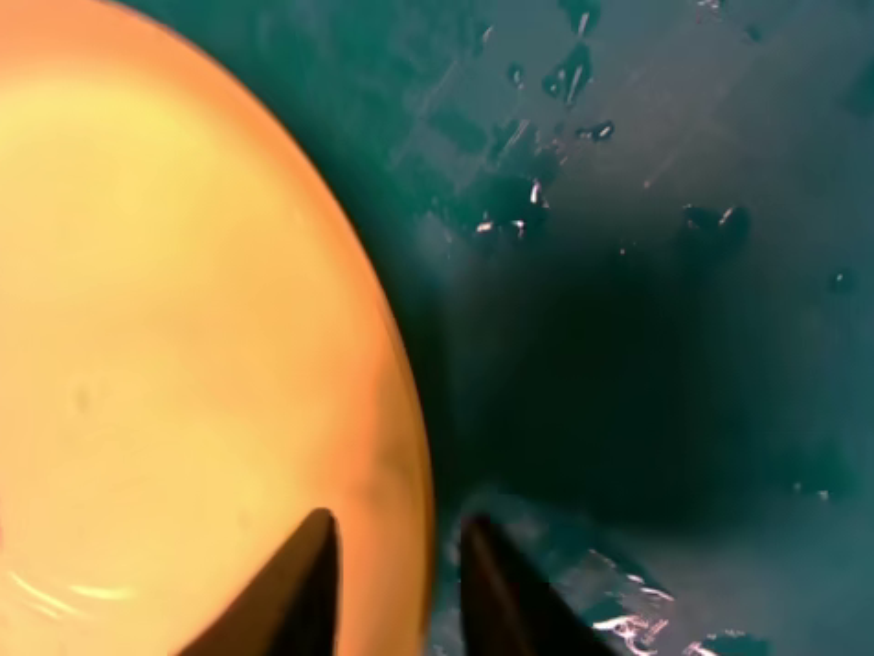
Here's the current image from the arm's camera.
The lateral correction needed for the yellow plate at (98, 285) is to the left.
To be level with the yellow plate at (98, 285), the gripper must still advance 49 millimetres.
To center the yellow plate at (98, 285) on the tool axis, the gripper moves 66 millimetres to the left and 25 millimetres up.
